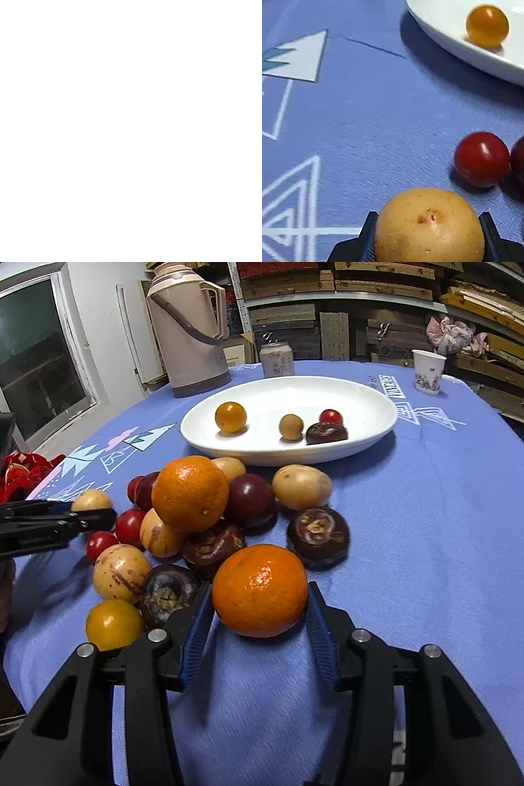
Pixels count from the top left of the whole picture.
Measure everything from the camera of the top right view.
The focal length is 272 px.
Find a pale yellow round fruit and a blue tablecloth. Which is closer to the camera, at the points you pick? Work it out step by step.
Pale yellow round fruit: pixel (429, 247), depth ≈ 8.8 cm
Blue tablecloth: pixel (341, 123), depth ≈ 17.4 cm
Comparison: 8.8 < 17.4
Closer: pale yellow round fruit
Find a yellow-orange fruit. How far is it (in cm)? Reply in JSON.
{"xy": [487, 25], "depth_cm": 20.7}
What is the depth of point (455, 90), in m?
0.202
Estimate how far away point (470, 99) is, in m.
0.196
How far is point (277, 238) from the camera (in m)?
0.122
